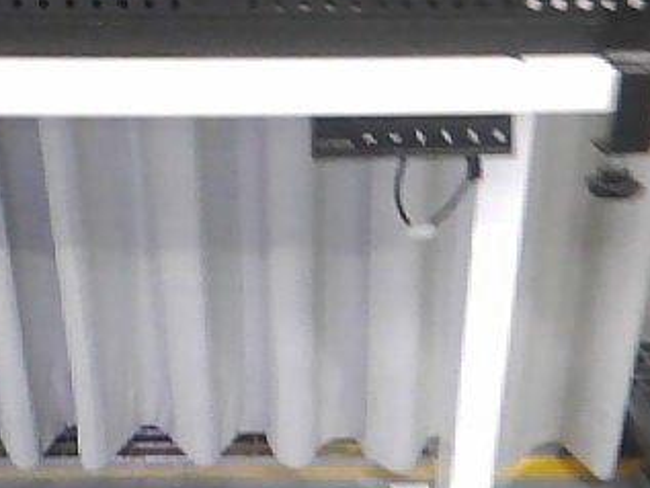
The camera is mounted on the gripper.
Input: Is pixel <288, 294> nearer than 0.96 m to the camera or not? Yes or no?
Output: No
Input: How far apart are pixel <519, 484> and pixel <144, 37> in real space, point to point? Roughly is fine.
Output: Pixel <519, 484> and pixel <144, 37> sit about 1.2 m from each other.
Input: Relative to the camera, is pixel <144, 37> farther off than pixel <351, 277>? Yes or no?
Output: No
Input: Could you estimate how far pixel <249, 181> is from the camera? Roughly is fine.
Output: Measured from the camera, pixel <249, 181> is 1.4 m away.
